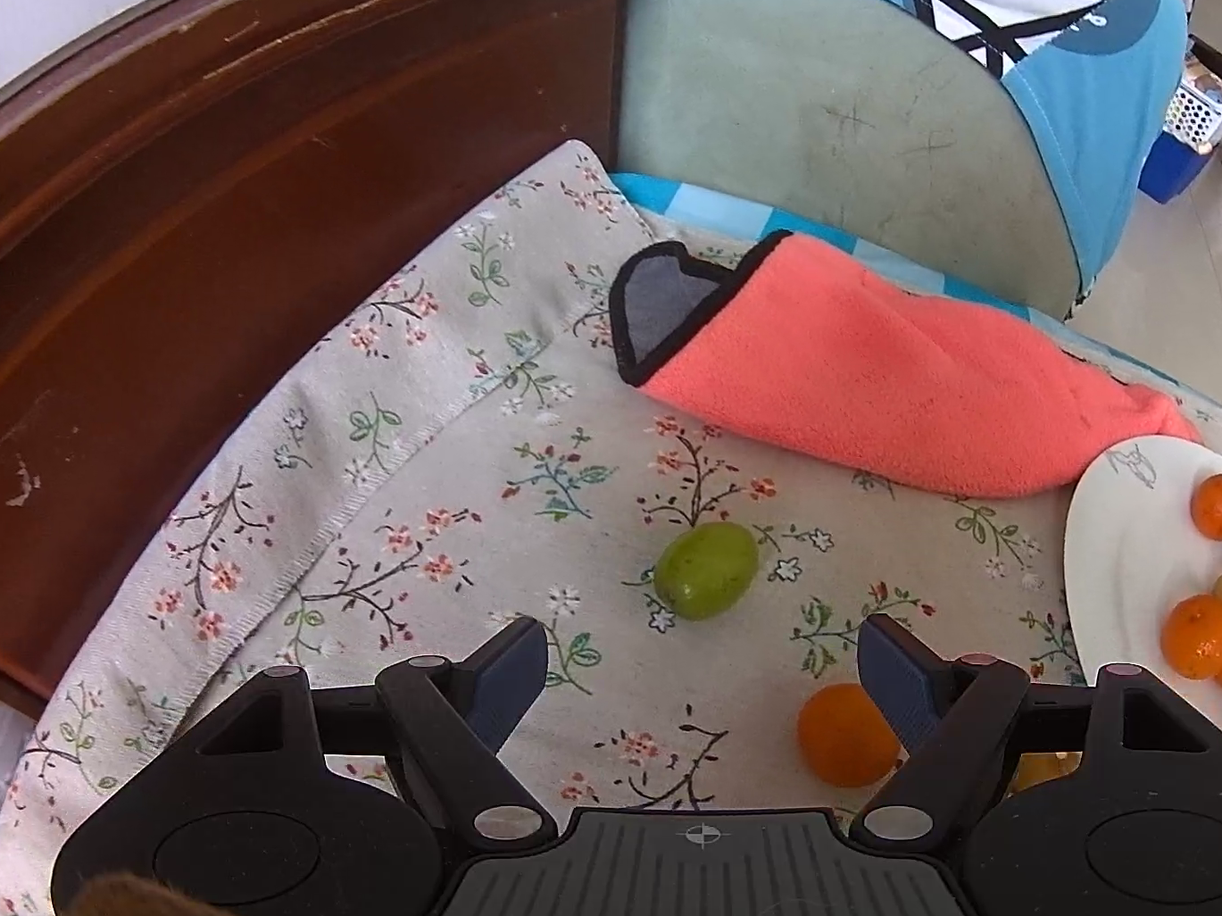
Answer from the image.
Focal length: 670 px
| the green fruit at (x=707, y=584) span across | 0.036m |
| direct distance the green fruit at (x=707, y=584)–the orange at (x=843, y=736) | 0.063m |
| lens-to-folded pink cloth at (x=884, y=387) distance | 0.265m |
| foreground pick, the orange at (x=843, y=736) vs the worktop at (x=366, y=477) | The orange |
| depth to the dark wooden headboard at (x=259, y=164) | 0.173m |
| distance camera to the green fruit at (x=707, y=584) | 0.205m |
